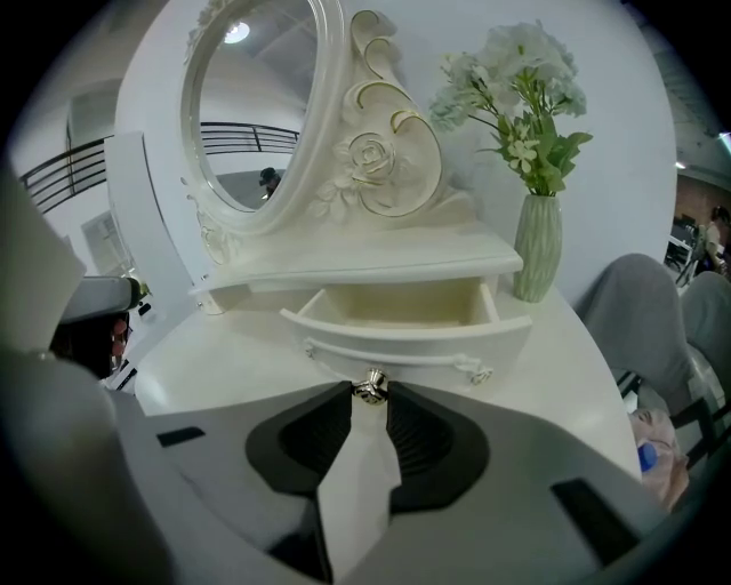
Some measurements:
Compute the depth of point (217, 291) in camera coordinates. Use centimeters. 35.7 centimeters
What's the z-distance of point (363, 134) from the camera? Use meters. 0.168 meters
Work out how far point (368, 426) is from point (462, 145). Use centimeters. 29.6 centimeters
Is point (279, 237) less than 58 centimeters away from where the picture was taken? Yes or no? yes
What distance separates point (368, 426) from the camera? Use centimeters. 12.0 centimeters
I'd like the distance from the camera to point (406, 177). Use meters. 0.185 meters
